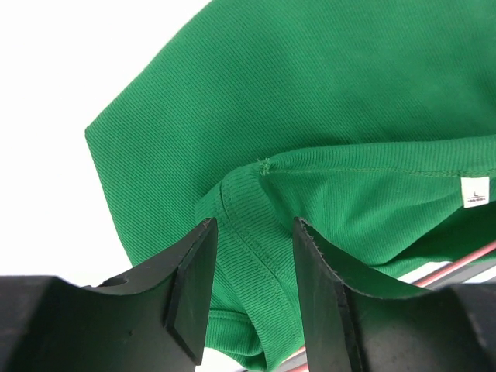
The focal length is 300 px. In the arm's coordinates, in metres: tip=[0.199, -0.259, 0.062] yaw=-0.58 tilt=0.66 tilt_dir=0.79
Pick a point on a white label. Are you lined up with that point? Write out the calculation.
White label: at (474, 187)
Where the gripper would land if lowered vertically: (253, 225)
Gap right in the image ≈ 0.112 m
Gap up in the image ≈ 0.016 m
Image right, in the arm's axes = (cos(yaw), sin(yaw)) = (cos(-0.58), sin(-0.58)) = (0.836, -0.548)
Image up, in the arm's axes = (-sin(yaw), cos(yaw)) = (0.548, 0.836)
Move = gap right · image right + gap up · image up = 0.112 · (0.836, -0.548) + 0.016 · (0.548, 0.836) = (0.102, -0.048) m
Goal = tip + move = (0.199, -0.259) + (0.102, -0.048) = (0.301, -0.307) m
Distance to move = √(0.102² + (-0.048)²) = 0.113 m
Lined up (within 0.02 m)? 0.113 ≥ 0.02, so no
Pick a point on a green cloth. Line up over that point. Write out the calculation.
Green cloth: at (339, 114)
Where the gripper would land if lowered vertically: (253, 225)
Gap right in the image ≈ 0.049 m
Gap up in the image ≈ 0.053 m
Image right, in the arm's axes = (cos(yaw), sin(yaw)) = (cos(-0.58), sin(-0.58)) = (0.836, -0.548)
Image up, in the arm's axes = (-sin(yaw), cos(yaw)) = (0.548, 0.836)
Move = gap right · image right + gap up · image up = 0.049 · (0.836, -0.548) + 0.053 · (0.548, 0.836) = (0.070, 0.017) m
Goal = tip + move = (0.199, -0.259) + (0.070, 0.017) = (0.269, -0.242) m
Distance to move = √(0.070² + 0.017²) = 0.072 m
Lined up to begin with (within 0.02 m)? 0.072 ≥ 0.02, so no
